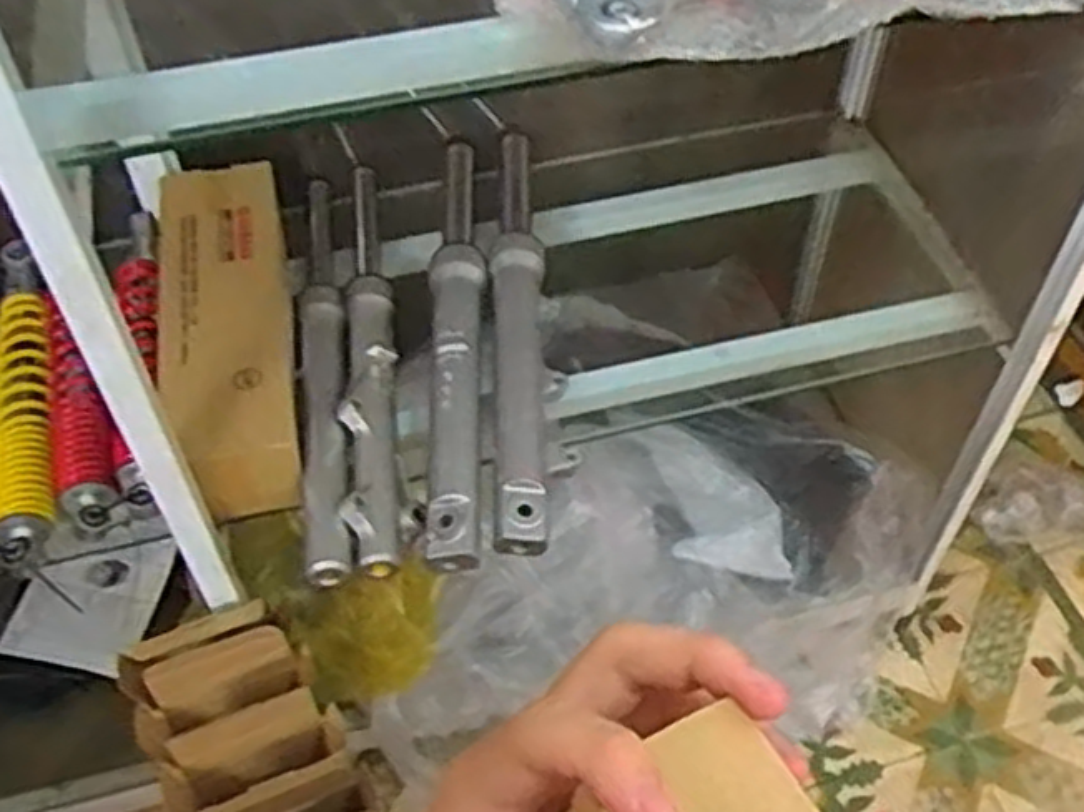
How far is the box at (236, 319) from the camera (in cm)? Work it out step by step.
Opposite edges: (215, 169), (233, 521)
Physical size: about 30.7 cm
Apparent size = sqrt((233 - 215)^2 + (521 - 169)^2) = 352 px
Focal length: about 1070 px
Depth = focal length * physical size / apparent size = 1070 * 30.7 / 352 = 93.3 cm
